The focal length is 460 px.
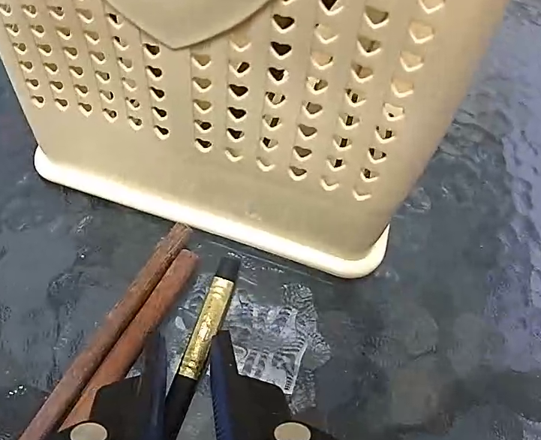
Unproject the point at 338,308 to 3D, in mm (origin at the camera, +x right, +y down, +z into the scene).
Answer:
(22, 28, 145)

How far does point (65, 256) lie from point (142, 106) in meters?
0.059

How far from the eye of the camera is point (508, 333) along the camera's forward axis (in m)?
0.147

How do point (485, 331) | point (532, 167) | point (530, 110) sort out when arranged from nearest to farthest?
point (485, 331)
point (532, 167)
point (530, 110)

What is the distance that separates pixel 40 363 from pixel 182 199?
0.230 feet

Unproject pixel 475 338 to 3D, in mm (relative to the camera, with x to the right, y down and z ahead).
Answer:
(72, 39, 144)

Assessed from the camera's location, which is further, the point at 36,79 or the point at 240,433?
the point at 36,79

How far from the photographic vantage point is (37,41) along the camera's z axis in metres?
0.109

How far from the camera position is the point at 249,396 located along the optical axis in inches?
3.59

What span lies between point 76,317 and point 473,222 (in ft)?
0.493

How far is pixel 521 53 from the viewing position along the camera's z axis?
26.9 centimetres

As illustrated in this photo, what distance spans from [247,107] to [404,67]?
40mm

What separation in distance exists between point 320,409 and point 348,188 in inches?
2.46

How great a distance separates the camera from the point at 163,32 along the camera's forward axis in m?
0.097

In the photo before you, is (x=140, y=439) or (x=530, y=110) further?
(x=530, y=110)

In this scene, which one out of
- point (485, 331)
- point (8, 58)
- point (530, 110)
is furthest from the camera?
point (530, 110)

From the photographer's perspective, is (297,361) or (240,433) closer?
(240,433)

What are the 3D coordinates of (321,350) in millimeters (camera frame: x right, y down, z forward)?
(16, 39, 136)

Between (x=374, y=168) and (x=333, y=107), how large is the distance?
0.067 ft

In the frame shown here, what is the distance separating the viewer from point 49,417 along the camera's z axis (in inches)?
4.23

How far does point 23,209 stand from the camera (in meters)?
0.152

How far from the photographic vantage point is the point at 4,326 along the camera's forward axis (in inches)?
4.92

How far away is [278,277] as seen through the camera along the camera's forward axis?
0.148 m
